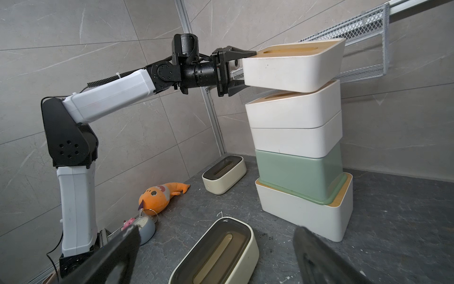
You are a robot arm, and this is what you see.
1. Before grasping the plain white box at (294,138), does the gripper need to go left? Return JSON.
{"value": false}
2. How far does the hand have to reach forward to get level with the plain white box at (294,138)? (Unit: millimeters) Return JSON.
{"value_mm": 240}
